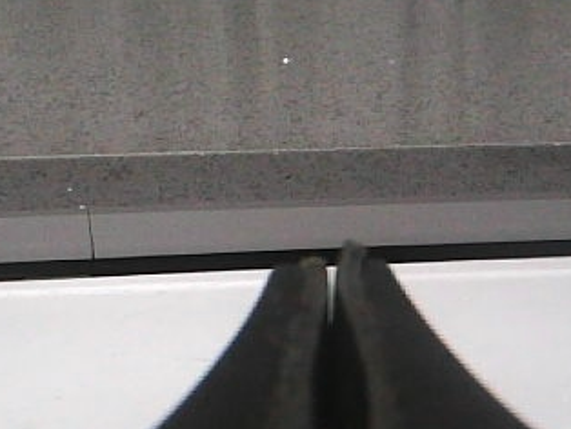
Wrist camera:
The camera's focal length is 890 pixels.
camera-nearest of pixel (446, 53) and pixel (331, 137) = Pixel (331, 137)
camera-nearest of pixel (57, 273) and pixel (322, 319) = Pixel (322, 319)
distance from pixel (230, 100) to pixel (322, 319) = 55.0 centimeters
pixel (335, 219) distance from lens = 62.1 centimeters
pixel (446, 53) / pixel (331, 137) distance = 18.5 centimeters
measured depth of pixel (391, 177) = 59.9 centimeters
